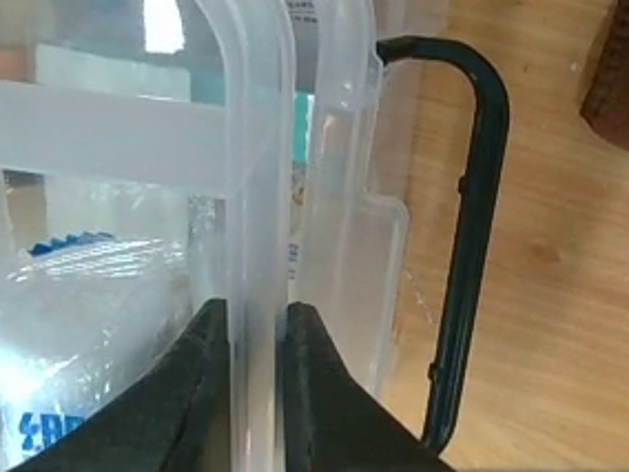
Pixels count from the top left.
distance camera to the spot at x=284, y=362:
12 cm
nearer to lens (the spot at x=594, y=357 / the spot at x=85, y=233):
the spot at x=85, y=233
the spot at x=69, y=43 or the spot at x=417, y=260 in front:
the spot at x=69, y=43
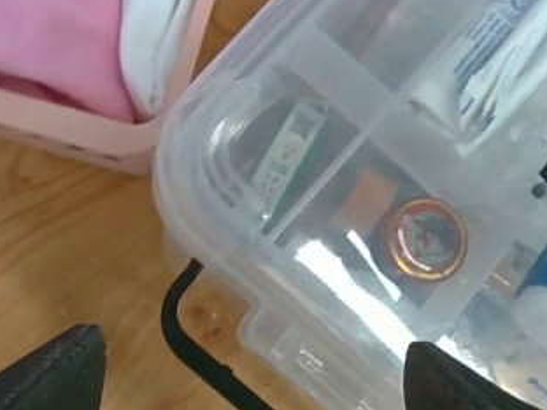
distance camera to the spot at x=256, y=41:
18 cm
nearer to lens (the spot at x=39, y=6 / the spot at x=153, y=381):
the spot at x=39, y=6
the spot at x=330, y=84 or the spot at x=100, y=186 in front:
the spot at x=330, y=84
